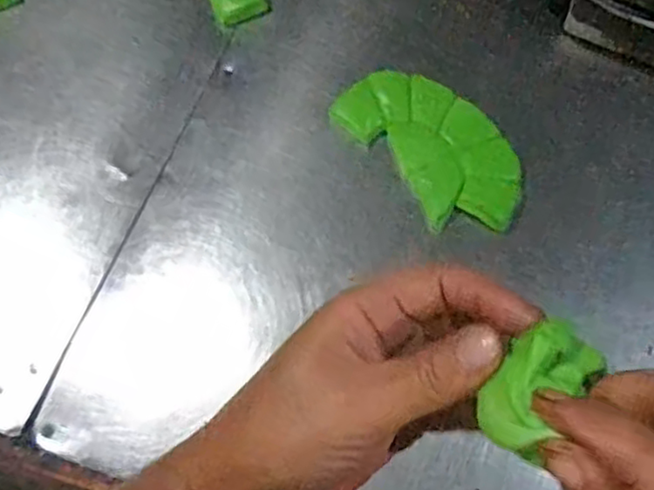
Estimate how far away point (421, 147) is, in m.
0.661
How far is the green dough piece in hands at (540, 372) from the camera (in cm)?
22.6
